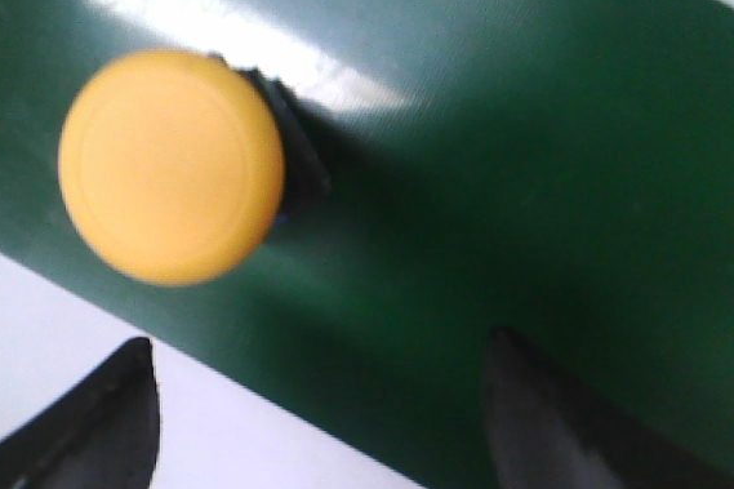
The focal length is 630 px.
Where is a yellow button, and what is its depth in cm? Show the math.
Pixel: (170, 158)
Endpoints: (170, 50), (170, 284)
Size in pixels = 284 - 50 = 234 px
Actual size ~ 3.7 cm
Depth = focal length * actual size / size in pixels = 630 * 3.7 / 234 = 10.0 cm
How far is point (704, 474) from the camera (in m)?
0.070
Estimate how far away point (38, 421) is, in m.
0.084
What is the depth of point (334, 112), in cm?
17.4
